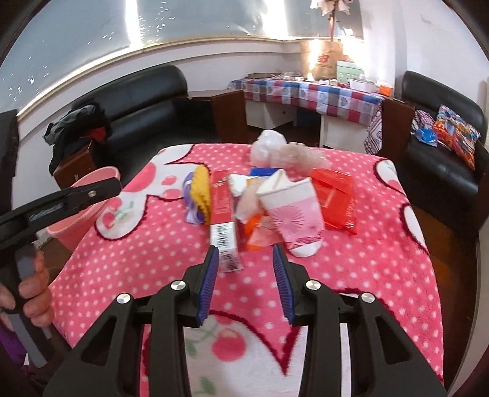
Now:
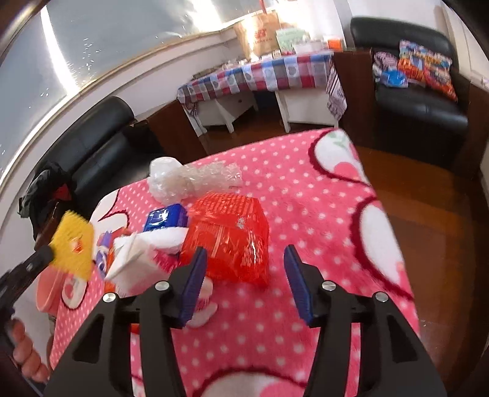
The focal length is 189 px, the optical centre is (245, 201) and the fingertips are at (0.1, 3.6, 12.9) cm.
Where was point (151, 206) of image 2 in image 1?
[239, 167]
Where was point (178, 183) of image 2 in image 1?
[290, 153]
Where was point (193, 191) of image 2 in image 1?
[298, 164]
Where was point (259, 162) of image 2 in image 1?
[340, 162]
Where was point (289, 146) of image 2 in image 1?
[360, 159]
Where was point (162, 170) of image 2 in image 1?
[272, 140]
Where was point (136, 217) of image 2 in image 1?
[220, 171]
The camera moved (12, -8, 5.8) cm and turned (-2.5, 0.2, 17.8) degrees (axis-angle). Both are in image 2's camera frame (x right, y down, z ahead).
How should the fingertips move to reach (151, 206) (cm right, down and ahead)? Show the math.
In image 1: (239, 167)
Lens distortion: too large to triangulate
Estimated depth ≈ 27.8 cm
Right of the camera ≈ -15.1 cm
Down from the camera ≈ 0.9 cm
Offset = (right, down, depth) − fingertips = (-15.1, 0.9, 27.8) − (0.1, 3.6, 12.9) = (-15.2, -2.7, 14.9) cm
Is that point where the fingertips would close? no
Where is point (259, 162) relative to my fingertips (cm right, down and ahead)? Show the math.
In image 1: (340, 162)
Lens distortion: too large to triangulate
Estimated depth ≈ 24.0 cm
Right of the camera = (x − centre x) × depth ÷ focal length = (259 − 245) × 24.0 ÷ 189 = 1.8 cm
Down from the camera = (y − centre y) × depth ÷ focal length = (162 − 201) × 24.0 ÷ 189 = -5.0 cm
Offset = (right, down, depth) − fingertips = (1.8, -5.0, 24.0) − (0.1, 3.6, 12.9) = (1.7, -8.6, 11.1) cm
Is that point where the fingertips would close? no
